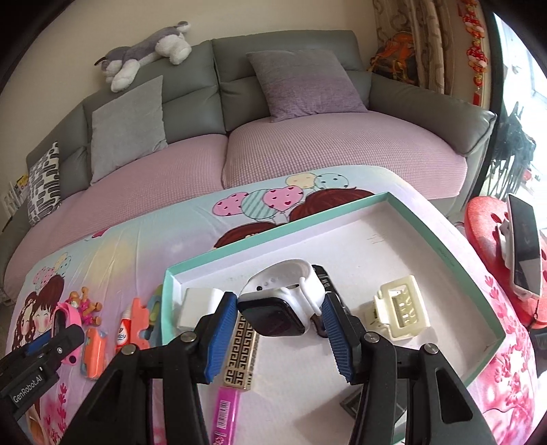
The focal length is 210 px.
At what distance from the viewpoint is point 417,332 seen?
0.431 ft

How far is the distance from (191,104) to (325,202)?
0.815 metres

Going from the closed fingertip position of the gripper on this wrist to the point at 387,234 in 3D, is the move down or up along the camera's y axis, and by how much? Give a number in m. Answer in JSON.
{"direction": "up", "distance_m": 0.046}

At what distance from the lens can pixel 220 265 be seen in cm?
23.0

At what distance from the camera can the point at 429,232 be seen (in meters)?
0.190

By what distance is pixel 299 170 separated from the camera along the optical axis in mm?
425

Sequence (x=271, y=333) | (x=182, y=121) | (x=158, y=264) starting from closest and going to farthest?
(x=271, y=333), (x=158, y=264), (x=182, y=121)

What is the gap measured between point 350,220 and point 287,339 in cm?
16.0

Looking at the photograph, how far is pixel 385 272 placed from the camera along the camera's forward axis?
0.198 m

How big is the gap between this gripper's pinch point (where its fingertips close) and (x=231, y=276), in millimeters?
110

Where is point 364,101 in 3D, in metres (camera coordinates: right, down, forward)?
(0.433, -0.692, 0.806)

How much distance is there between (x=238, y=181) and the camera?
44.3 cm

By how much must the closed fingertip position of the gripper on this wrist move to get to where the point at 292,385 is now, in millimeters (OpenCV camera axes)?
(11, 80, 13)

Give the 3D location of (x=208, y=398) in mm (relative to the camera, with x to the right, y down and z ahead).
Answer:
(-60, 137, 139)

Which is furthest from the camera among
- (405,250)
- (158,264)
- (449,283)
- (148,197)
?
(148,197)

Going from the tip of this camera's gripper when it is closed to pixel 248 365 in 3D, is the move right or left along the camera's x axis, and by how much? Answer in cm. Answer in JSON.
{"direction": "left", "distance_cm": 2.4}

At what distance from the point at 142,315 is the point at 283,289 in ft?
0.582

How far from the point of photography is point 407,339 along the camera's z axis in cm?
14.7

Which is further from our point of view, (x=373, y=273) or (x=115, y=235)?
(x=115, y=235)

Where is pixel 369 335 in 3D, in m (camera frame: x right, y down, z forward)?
(0.038, 0.038, 0.074)

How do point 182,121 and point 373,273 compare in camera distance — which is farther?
point 182,121

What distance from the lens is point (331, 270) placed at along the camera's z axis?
21.2 centimetres

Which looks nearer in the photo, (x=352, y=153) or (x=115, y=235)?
(x=115, y=235)

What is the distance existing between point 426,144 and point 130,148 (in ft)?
3.415

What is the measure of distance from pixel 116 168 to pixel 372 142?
0.908 metres

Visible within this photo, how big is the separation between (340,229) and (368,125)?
1.677 ft

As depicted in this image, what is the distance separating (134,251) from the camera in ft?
0.931
